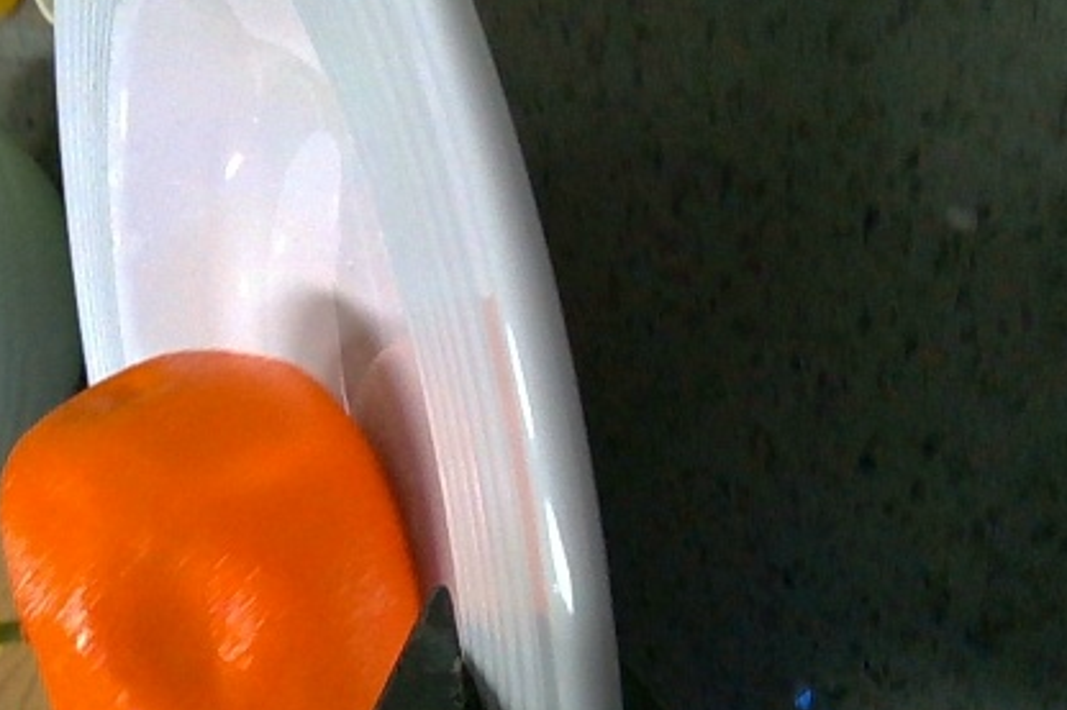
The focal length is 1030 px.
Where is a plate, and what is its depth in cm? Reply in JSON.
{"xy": [296, 183], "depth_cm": 16.3}
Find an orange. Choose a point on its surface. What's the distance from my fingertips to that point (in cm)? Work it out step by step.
Where the fingertips would meet: at (466, 616), depth ≈ 10.0 cm
Orange: at (206, 547), depth ≈ 13.4 cm
Ahead = object depth - fingertip depth = 13.4 - 10.0 = 3.4 cm
Right of the fingertips ≈ -3.1 cm
Down from the fingertips ≈ -0.1 cm
Distance = √(ahead² + right² + down²) = √(3.4² + (-3.1)² + (-0.1)²) = 4.6 cm
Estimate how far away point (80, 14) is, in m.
0.19
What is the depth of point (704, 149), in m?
0.15
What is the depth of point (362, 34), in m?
0.08
